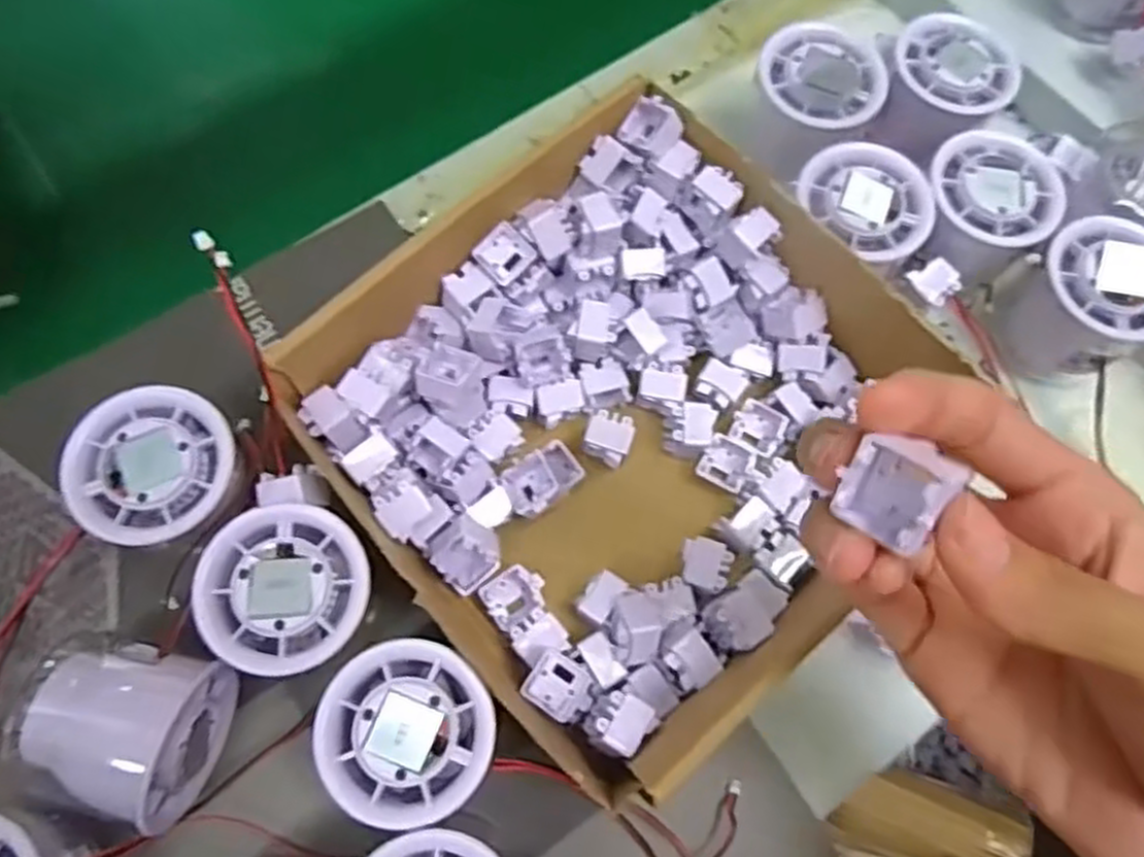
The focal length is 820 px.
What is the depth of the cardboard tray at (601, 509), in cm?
33.1
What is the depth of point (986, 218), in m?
0.35
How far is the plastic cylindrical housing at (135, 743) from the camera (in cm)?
28.7
